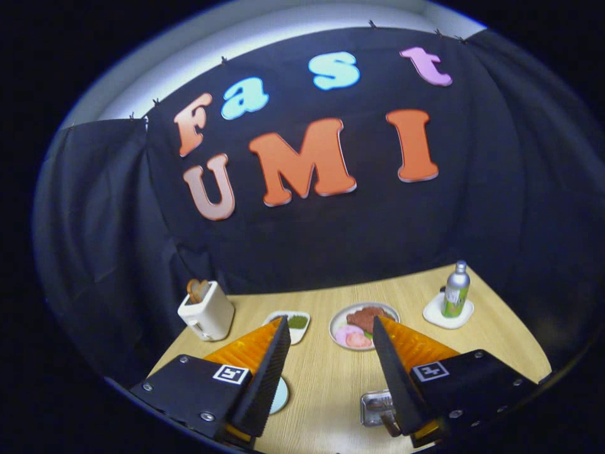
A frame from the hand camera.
Compare the spot at [226, 330] with the wooden table at pixel [326, 378]: which one is closer to the camera?
wooden table at pixel [326, 378]
Which is at a greater distance from the camera, the silver-green bottle at pixel [455, 291] or the white toaster at pixel [207, 311]?
white toaster
Of the small dish at pixel [295, 323] and the spot at [338, 285], which has the smaller depth?
small dish at pixel [295, 323]
